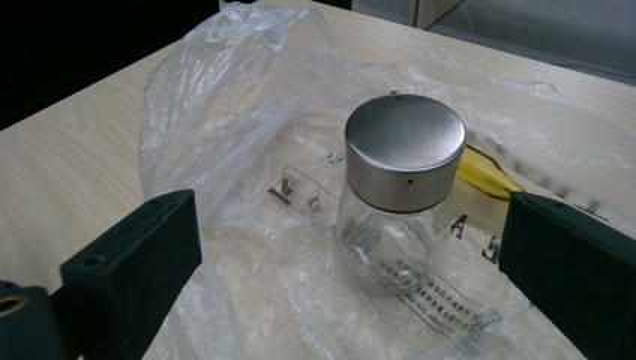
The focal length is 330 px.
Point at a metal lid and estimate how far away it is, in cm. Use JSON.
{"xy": [405, 131], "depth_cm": 13.7}
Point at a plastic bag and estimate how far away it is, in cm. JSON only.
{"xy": [257, 89], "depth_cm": 26.2}
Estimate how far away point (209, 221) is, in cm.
23.5
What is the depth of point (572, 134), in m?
0.164
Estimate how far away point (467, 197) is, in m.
0.231
